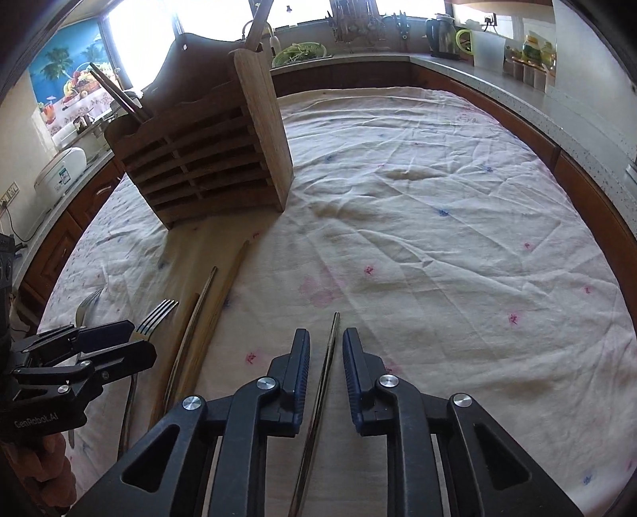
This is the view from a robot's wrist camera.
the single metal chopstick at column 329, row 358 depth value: 123 mm
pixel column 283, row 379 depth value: 85 mm
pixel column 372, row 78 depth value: 826 mm
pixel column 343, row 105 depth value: 341 mm
